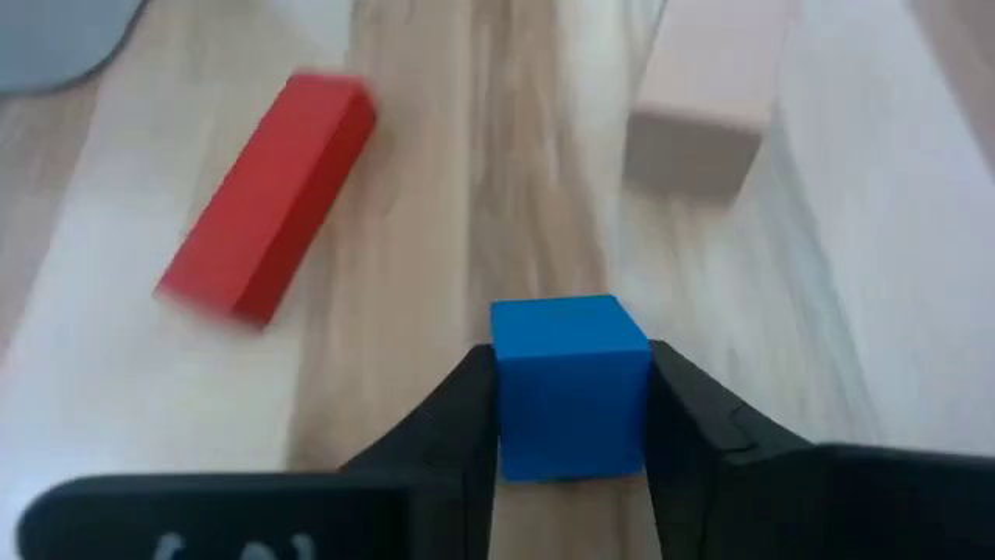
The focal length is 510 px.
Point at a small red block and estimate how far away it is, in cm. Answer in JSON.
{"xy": [229, 273], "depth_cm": 11.3}
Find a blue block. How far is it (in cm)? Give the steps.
Location: (571, 344)
Opposite edges: (568, 299), (579, 476)
Span in the image = √((579 − 568)² + (476 − 299)²) = 177 px
Actual span ≈ 3.3 cm
Distance = focal length × actual span / span in the image = 510 × 3.3 / 177 = 9.5 cm
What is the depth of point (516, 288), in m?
0.115
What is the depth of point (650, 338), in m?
0.106
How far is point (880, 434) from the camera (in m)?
0.093
